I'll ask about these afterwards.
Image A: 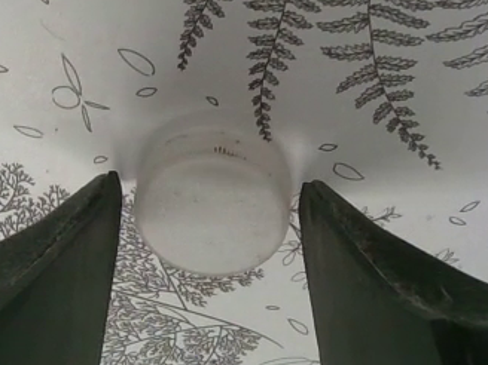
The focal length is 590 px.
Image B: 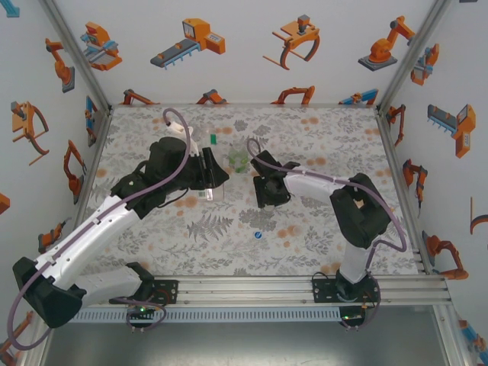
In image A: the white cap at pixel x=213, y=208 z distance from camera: 13.8 centimeters.
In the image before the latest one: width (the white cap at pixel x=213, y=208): 3.8 centimeters.
